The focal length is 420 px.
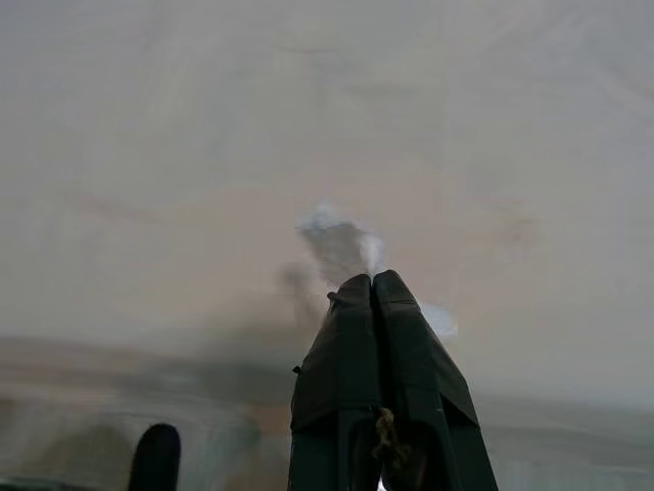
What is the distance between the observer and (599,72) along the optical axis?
321 millimetres

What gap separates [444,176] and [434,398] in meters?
0.240

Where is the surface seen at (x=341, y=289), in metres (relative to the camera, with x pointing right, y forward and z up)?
(0.004, 0.092, -0.011)

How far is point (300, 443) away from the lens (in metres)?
0.062

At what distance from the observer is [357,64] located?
0.340 meters

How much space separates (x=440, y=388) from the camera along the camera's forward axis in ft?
0.214

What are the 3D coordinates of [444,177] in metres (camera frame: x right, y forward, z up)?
(0.082, 0.284, 0.043)

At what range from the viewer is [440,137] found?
0.301m

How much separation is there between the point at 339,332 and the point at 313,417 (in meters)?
0.015

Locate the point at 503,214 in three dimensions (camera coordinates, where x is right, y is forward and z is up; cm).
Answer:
(11.4, 26.3, 1.6)

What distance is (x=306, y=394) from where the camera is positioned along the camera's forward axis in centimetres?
6.8

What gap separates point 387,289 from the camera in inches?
3.41

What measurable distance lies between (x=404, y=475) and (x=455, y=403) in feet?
0.044

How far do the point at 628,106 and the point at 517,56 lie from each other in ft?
0.296

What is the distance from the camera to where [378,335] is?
3.09 inches

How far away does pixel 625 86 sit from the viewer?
31.6cm

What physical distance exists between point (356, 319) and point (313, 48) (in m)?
0.329

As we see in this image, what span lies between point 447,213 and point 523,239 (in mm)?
49
